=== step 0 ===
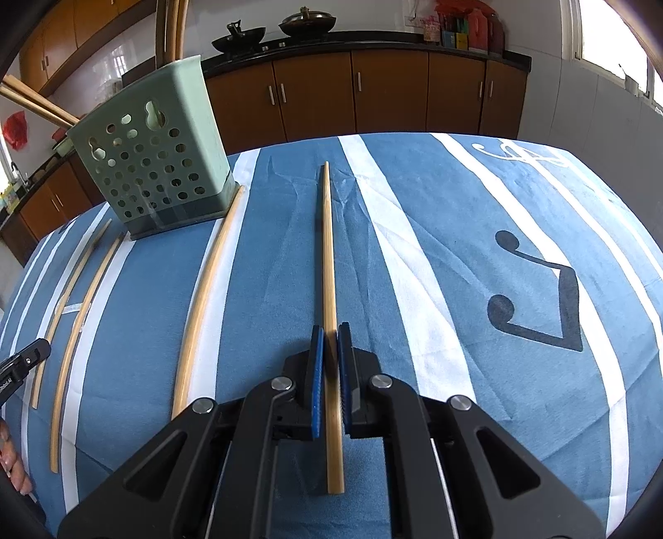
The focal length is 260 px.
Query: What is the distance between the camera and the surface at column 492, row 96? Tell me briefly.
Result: Somewhere near 105.2 cm.
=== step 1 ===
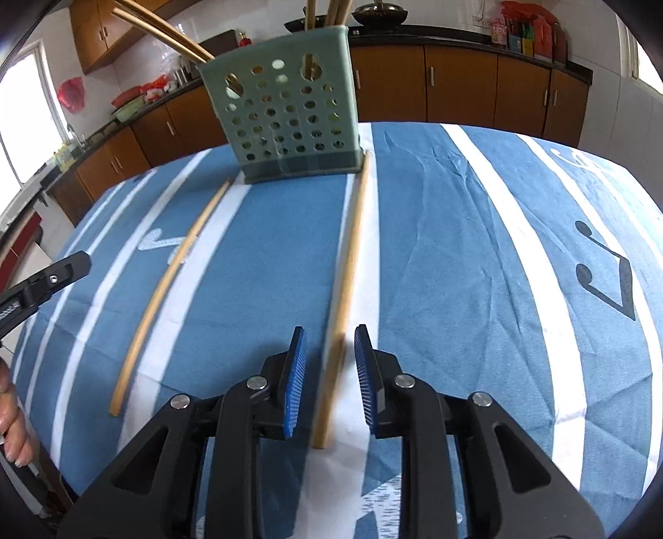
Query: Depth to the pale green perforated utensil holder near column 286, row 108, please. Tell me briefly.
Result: Roughly 19.2 cm.
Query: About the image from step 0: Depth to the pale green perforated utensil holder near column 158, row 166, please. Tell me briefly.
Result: Maybe 16.5 cm.
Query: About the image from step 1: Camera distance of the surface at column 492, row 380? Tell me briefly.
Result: It's about 10.5 cm away.
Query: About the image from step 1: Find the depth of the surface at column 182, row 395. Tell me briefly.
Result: Roughly 6.5 cm from the viewpoint.
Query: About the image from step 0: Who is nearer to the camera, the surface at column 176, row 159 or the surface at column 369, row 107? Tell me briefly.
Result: I'd say the surface at column 176, row 159.
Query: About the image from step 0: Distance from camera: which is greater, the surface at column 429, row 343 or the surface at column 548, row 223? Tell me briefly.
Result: That's the surface at column 548, row 223.
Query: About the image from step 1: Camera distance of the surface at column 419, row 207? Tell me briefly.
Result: That's 19.4 cm.
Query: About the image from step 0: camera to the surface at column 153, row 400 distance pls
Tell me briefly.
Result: Its depth is about 11.1 cm.
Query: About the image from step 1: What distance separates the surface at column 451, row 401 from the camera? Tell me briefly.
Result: Its depth is about 7.1 cm.
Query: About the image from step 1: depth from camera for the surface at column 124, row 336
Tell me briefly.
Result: The camera is 15.7 cm from the surface at column 124, row 336.
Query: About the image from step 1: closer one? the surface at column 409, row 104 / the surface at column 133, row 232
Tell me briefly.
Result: The surface at column 133, row 232 is closer.
